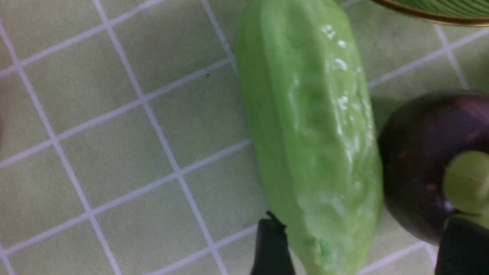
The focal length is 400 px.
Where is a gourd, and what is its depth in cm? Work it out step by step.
Pixel: (308, 116)
Edges: (254, 153), (375, 128)
Span in pixels = √((375 - 254)² + (153 - 128)²) = 124 px
Real span ≈ 4.6 cm
Distance from the camera = focal length × real span / span in pixels = 400 × 4.6 / 124 = 14.8 cm
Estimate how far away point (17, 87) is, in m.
0.191
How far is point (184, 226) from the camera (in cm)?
19.0
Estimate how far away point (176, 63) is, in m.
0.193
